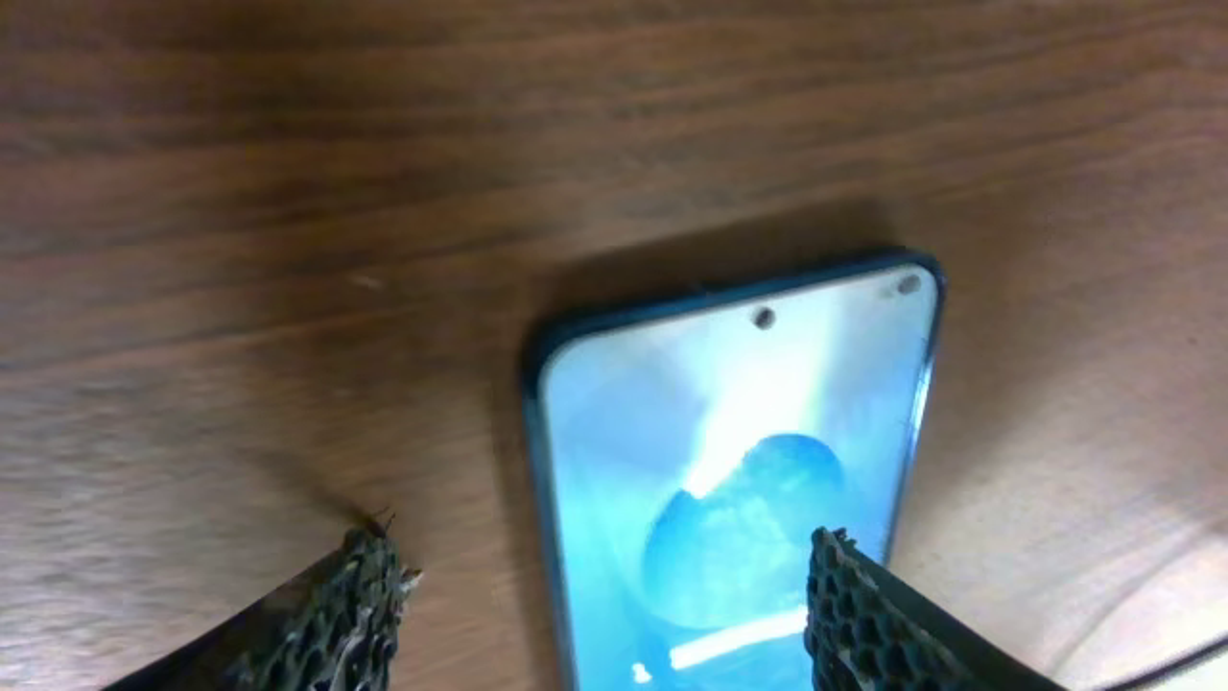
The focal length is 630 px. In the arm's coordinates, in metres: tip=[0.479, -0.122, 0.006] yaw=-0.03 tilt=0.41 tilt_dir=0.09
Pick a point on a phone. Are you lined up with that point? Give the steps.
Phone: pixel (722, 404)
Spot straight below the gripper: (590, 537)
Offset right in the picture ≈ 0.022 m
Offset up in the picture ≈ 0.022 m
Picture right, in the arm's axes = (cos(yaw), sin(yaw)) = (cos(-0.03), sin(-0.03)) = (1.000, -0.030)
Picture up, in the arm's axes = (-sin(yaw), cos(yaw)) = (0.030, 1.000)
Move = offset right × picture right + offset up × picture up = 0.022 × (1.000, -0.030) + 0.022 × (0.030, 1.000) = (0.023, 0.021) m
New position = tip + move = (0.479, -0.122) + (0.023, 0.021) = (0.502, -0.101) m
Length of the move = √(0.023² + 0.021²) = 0.031 m
Lined up (within 0.02 m)? 0.031 ≥ 0.02, so no
